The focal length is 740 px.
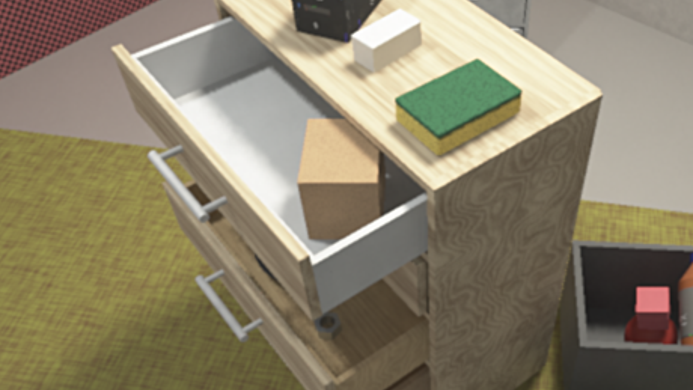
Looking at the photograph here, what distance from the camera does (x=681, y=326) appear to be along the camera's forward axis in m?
1.019

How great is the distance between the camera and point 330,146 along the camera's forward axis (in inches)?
30.87

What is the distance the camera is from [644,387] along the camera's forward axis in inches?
41.72

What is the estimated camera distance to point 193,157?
32.87 inches

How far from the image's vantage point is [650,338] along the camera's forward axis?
106.3 centimetres

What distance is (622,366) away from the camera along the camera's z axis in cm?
102.6

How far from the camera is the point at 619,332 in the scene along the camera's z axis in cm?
120.1

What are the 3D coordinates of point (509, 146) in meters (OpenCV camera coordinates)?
(0.164, -0.049, 0.732)

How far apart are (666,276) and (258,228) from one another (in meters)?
0.743

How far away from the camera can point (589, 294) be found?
47.85 inches

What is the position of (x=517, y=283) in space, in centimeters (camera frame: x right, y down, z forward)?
(21.9, 11.4, 92.8)
